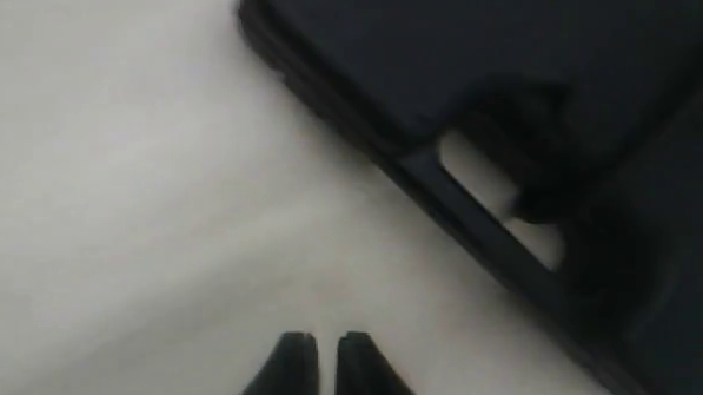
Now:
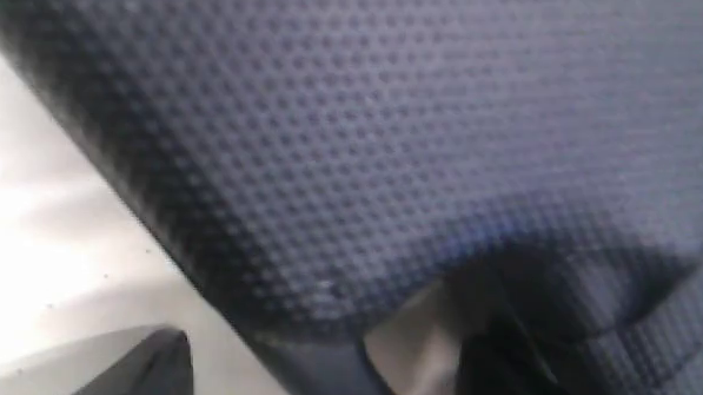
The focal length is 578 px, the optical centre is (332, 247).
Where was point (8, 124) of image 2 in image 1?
[267, 95]
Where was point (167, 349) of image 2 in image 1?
on the gripper
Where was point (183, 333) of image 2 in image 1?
on the gripper
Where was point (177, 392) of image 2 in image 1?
on the gripper
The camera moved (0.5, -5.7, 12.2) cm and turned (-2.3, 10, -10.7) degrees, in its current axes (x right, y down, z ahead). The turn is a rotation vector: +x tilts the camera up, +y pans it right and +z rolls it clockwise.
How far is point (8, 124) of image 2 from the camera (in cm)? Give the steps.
In image 1: (267, 95)
Lens distortion: small
With the camera's turn undone = (267, 95) rotated by (2.3, -10, 10.7) degrees = (194, 45)
Parallax in x = 194 - 8 = 186 px
Pixels from centre = 194 - 332 = -138 px
Depth = (focal length * move right - pixels from centre * move ahead) / parallax = (578 * 0.5 - (-138) * 12.2) / 186 = (289 - (-1683.6)) / 186 = 1972.6 / 186 = 10.6 cm
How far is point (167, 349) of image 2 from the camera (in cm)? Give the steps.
In image 1: it moves with the camera, so can't triangulate
Estimated depth ~ 10.1 cm
